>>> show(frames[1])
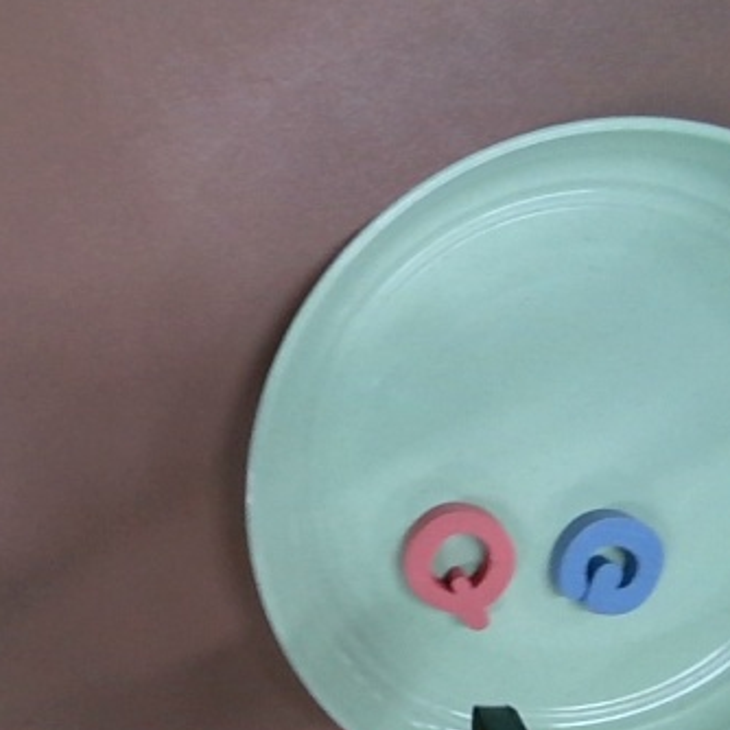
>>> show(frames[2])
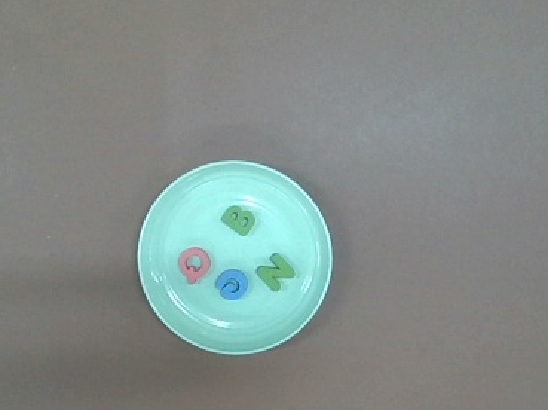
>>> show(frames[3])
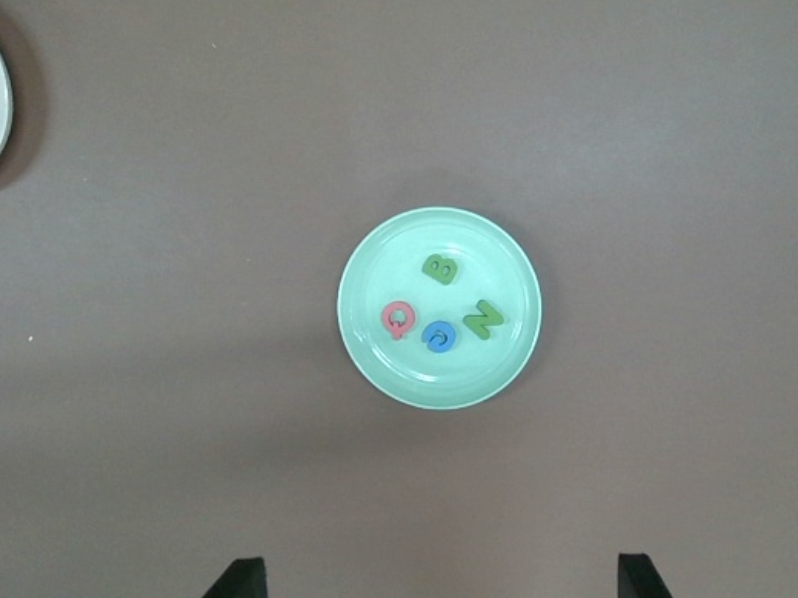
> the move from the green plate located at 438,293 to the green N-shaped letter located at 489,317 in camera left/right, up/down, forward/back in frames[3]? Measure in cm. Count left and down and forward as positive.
(-5.1, +2.5, +0.1)
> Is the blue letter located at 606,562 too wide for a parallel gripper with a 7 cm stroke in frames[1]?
no
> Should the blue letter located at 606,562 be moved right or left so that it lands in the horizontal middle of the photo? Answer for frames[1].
left
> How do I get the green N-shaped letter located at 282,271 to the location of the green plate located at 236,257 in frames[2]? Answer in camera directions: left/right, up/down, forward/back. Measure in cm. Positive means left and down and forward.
(+4.8, -1.4, +0.1)
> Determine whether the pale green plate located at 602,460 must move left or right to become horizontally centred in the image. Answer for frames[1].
left
